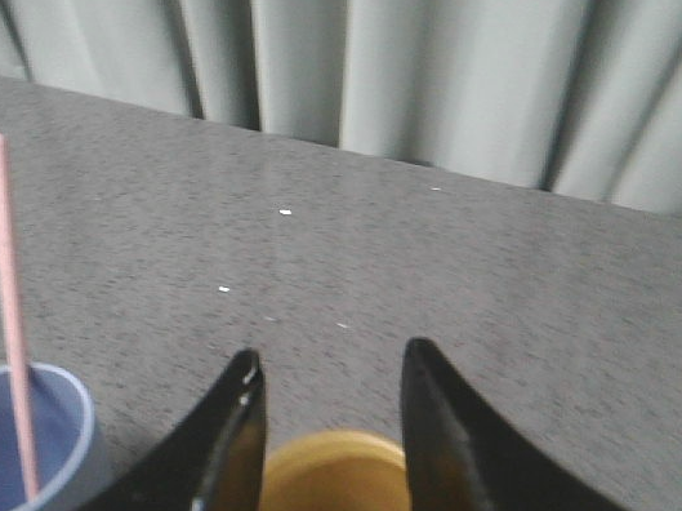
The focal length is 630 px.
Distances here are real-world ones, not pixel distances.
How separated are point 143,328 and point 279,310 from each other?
3.72 inches

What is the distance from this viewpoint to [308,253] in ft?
1.63

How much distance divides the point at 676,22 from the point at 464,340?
258 millimetres

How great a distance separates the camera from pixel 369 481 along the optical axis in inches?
10.24

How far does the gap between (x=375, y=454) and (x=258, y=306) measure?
228mm

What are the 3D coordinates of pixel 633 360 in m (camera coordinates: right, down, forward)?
(0.191, 0.068, 0.427)

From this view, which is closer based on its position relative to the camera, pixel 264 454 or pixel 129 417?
pixel 264 454

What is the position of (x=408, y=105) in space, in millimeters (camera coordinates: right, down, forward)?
(61, -136, 569)

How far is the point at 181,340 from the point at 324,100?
28.6 cm

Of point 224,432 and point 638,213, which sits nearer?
point 224,432

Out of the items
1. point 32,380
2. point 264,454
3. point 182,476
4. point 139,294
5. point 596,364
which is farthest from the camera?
point 139,294

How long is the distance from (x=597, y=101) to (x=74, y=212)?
0.43m

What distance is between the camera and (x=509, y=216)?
1.730 ft

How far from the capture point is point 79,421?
11.82 inches

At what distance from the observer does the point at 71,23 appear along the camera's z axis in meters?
0.61

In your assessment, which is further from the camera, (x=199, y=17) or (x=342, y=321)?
(x=199, y=17)

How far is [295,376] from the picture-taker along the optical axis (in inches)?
16.41

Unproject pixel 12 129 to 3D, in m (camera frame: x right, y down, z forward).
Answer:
(-0.324, -0.124, 0.617)

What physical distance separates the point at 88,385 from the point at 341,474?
0.23 metres

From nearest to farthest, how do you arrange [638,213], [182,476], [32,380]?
[182,476]
[32,380]
[638,213]

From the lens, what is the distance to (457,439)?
3.22 inches

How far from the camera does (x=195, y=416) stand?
0.09 m

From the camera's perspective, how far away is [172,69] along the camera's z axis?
611mm
